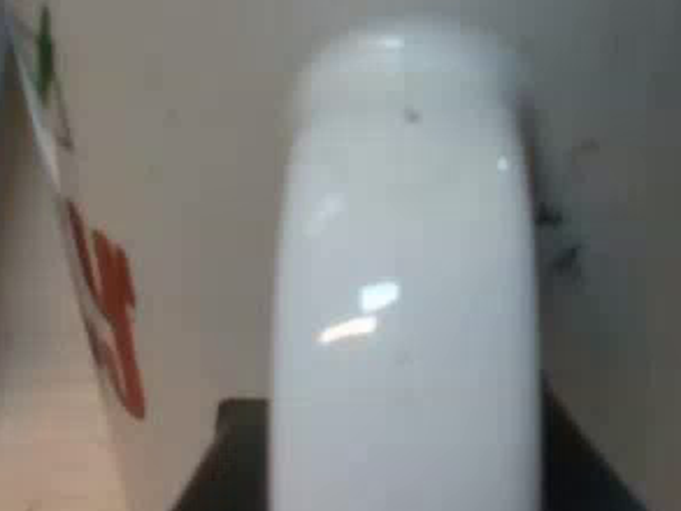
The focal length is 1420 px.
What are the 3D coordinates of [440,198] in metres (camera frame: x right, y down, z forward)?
(0.007, -0.004, 0.094)

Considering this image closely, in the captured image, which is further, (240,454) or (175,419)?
(175,419)

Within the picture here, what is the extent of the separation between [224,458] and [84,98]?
44 mm

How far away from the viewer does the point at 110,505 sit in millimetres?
279

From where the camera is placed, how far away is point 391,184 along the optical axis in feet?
0.311

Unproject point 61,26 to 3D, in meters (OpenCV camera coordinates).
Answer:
(-0.024, -0.020, 0.121)

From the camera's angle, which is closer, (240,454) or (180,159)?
(240,454)

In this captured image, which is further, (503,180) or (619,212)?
(619,212)

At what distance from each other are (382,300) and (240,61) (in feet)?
0.103

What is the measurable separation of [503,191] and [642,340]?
49mm

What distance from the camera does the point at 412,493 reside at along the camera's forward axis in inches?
3.29

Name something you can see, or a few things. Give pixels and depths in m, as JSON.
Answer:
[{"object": "handle", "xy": [407, 356], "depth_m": 0.087}]

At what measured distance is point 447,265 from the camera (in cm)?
9.1

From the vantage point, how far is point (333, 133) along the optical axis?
3.95 inches

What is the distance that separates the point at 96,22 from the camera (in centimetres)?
11.7

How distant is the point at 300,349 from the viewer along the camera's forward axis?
87 millimetres

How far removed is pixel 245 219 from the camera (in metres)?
0.122
